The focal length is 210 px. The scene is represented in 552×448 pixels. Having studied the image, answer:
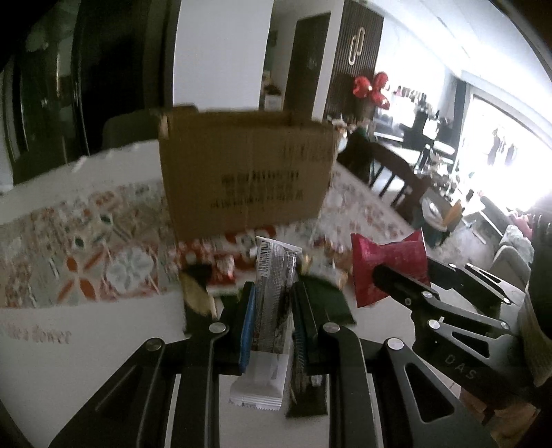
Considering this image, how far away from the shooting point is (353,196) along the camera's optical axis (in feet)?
1.442

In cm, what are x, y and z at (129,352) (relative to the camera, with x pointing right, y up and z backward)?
(-15.0, -12.2, -15.7)

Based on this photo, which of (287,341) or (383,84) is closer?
(287,341)

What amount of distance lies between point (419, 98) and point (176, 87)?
11.880 feet

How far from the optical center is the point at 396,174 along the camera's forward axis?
1.861 ft

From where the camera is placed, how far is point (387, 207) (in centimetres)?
42.9

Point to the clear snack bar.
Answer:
[272,296]

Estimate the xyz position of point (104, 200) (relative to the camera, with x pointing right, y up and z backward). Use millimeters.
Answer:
(-345, 70, -329)

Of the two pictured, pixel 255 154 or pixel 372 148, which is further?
pixel 372 148

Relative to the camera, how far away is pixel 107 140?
0.509 metres

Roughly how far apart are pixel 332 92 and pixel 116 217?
269.0 centimetres

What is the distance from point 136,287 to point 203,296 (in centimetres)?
9.3

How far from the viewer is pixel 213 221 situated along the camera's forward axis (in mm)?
274

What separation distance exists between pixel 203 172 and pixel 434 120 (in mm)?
4316

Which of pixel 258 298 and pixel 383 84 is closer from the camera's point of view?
pixel 258 298

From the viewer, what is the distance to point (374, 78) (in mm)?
2019

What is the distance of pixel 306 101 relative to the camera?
258.5 cm

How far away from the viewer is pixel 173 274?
24.0 centimetres
